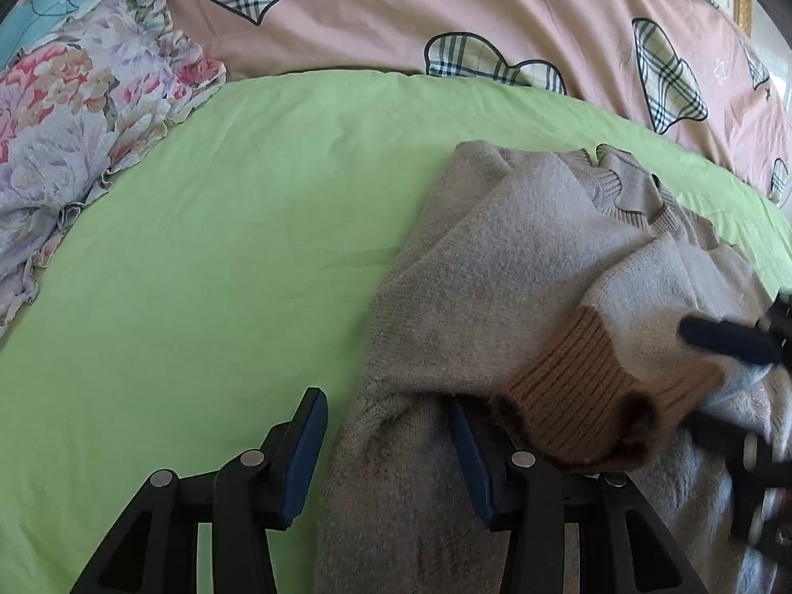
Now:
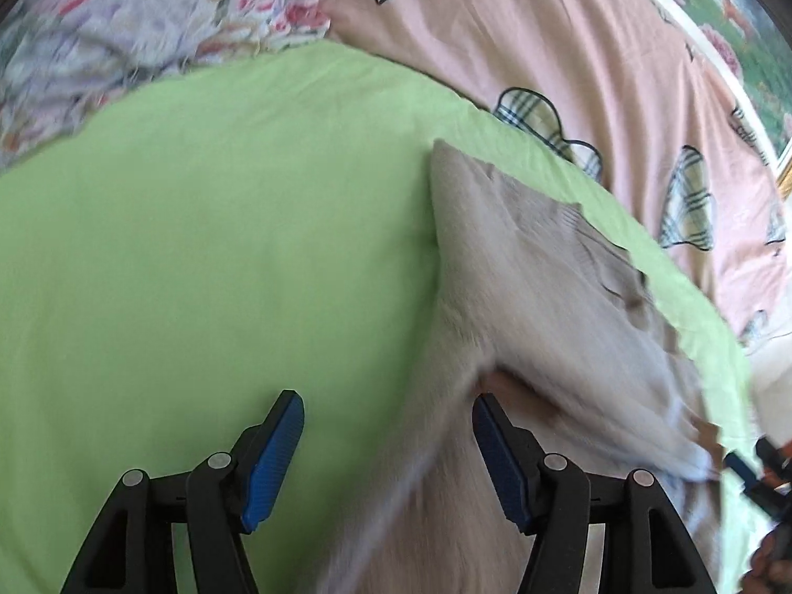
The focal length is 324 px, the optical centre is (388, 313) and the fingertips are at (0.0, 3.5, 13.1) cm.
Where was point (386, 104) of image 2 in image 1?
[306, 120]
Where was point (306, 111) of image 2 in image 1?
[227, 169]
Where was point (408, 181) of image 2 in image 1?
[351, 196]
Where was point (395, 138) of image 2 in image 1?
[325, 154]
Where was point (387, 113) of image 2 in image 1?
[309, 130]
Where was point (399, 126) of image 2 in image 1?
[326, 138]
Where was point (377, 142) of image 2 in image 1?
[306, 168]
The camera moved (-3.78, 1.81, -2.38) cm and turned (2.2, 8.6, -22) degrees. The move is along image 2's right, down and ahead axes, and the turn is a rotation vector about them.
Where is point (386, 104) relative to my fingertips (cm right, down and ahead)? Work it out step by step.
Same point in image 1: (306, 120)
Lens distortion: large, but it mostly cancels out here
Corrected for the turn = (306, 120) rotated by (-2.2, -8.6, 22) degrees = (334, 105)
Shift in x = 334 - 386 = -52 px
Pixels from centre = 334 - 388 = -54 px
Depth = (focal length · move right - pixels from centre · move ahead) / shift = (324 · (-3.78) - (-54) · (-2.38)) / (-52) = (-1224.72 - 128.52) / (-52) = -1353.24 / (-52) = 26.0 cm
Right of the camera ≈ -0.1 cm
Down from the camera ≈ -19.8 cm
Offset = (right, down, depth) - fingertips = (-0.1, -19.8, 26.0) - (0.0, 3.5, 13.1) = (-0.1, -23.3, 12.9) cm
Is that point where the fingertips would close? no
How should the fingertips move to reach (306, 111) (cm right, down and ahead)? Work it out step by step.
Same point in image 1: (227, 169)
Lens distortion: large, but it mostly cancels out here
Corrected for the turn = (227, 169) rotated by (-2.2, -8.6, 22) degrees = (236, 112)
Shift in x = 236 - 306 = -70 px
Pixels from centre = 236 - 388 = -152 px
Depth = (focal length · move right - pixels from centre · move ahead) / shift = (324 · (-3.78) - (-152) · (-2.38)) / (-70) = (-1224.72 - 361.76) / (-70) = -1586.48 / (-70) = 22.7 cm
Right of the camera ≈ -6.8 cm
Down from the camera ≈ -16.9 cm
Offset = (right, down, depth) - fingertips = (-6.8, -16.9, 22.7) - (0.0, 3.5, 13.1) = (-6.8, -20.4, 9.6) cm
Is that point where the fingertips would close? no
